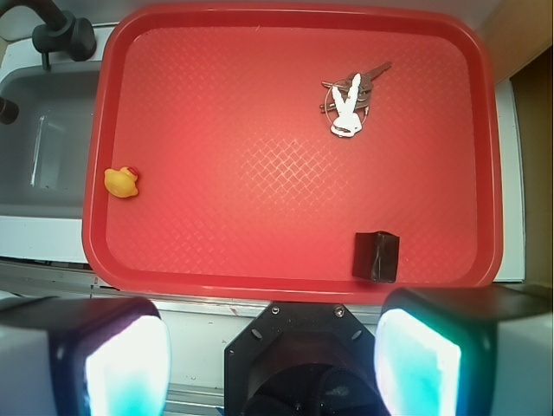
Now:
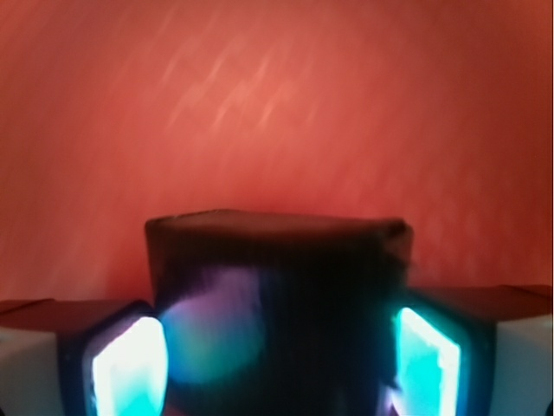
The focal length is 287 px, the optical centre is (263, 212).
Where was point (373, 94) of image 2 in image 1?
[395, 192]
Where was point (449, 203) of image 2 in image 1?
[416, 223]
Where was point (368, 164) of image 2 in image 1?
[393, 210]
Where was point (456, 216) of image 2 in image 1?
[418, 227]
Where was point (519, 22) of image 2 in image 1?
[446, 171]
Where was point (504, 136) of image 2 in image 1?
[435, 206]
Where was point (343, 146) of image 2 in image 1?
[386, 205]
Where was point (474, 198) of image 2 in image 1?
[424, 223]
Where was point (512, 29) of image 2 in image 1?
[442, 174]
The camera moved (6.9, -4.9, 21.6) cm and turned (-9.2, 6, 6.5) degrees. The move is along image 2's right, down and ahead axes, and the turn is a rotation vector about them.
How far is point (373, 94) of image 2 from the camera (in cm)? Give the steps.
Same point in image 1: (395, 192)
Lens distortion: small
Without the rotation = (395, 192) rotated by (9.2, -6, -6.5) degrees = (358, 134)
Shift in y = 134 - 94 = 40 px
Pixels from centre = 134 - 212 = -78 px
Depth = (focal length * move down - pixels from centre * move ahead) / shift = (287 * (-4.9) - (-78) * 21.6) / 40 = (-1406.3 - (-1684.8)) / 40 = 278.5 / 40 = 7.0 cm
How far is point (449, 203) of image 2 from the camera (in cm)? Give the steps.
Same point in image 1: (416, 223)
Lens distortion: too large to triangulate
Estimated depth: about 7.8 cm
